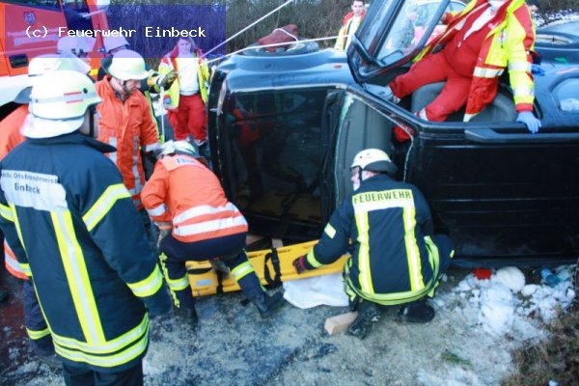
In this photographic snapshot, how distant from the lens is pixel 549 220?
2760 millimetres

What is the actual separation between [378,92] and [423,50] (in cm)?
40

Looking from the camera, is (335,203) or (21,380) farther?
(335,203)

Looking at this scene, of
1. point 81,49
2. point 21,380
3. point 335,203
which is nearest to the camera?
point 21,380

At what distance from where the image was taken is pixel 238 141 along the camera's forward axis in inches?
129

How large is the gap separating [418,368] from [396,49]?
6.66 ft

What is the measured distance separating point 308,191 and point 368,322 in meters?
0.97

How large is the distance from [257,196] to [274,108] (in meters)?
0.68

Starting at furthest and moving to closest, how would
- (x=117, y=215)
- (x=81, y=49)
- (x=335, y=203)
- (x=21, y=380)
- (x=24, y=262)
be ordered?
(x=81, y=49)
(x=335, y=203)
(x=21, y=380)
(x=24, y=262)
(x=117, y=215)

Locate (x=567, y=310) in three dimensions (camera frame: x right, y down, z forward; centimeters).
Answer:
(171, 72, 290)

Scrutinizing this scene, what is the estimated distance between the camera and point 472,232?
282 centimetres

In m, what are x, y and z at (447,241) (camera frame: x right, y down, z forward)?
(0.95, 0.29, 2.83)

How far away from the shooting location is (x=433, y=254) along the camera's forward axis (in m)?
2.75

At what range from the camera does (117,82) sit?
323cm

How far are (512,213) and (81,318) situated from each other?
7.59 feet

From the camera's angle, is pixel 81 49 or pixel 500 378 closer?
pixel 500 378

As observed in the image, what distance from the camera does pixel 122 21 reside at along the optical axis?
1036 centimetres

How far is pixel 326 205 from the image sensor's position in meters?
3.20

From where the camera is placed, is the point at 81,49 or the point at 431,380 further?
the point at 81,49

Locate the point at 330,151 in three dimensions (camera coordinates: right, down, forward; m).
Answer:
(0.27, -0.27, 3.05)

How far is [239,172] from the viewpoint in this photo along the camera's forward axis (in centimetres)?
338

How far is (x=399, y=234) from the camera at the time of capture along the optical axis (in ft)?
8.57

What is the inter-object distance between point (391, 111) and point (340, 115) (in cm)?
40
